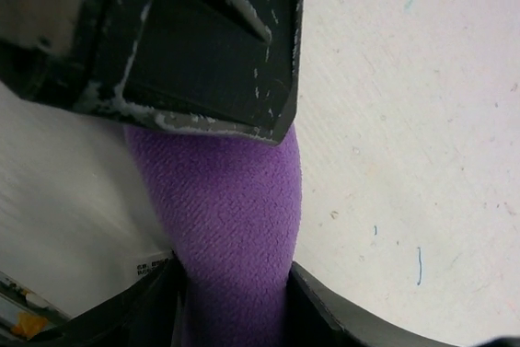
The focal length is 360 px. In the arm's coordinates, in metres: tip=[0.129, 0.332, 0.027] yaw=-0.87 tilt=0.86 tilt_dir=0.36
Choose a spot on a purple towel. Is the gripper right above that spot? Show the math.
Purple towel: at (226, 193)
Where the gripper would land: (229, 270)
Gap right in the picture ≈ -0.010 m
Gap up in the picture ≈ 0.031 m
Picture right, in the arm's axes = (cos(yaw), sin(yaw)) = (cos(-0.87), sin(-0.87)) = (0.645, -0.764)
Picture up, in the arm's axes = (-sin(yaw), cos(yaw)) = (0.764, 0.645)
Move = gap right × picture right + gap up × picture up = -0.010 × (0.645, -0.764) + 0.031 × (0.764, 0.645) = (0.017, 0.028) m
Goal = tip + move = (0.129, 0.332) + (0.017, 0.028) = (0.146, 0.360) m
Length of the move = √(0.017² + 0.028²) = 0.033 m
Lined up (within 0.02 m)? 0.033 ≥ 0.02, so no
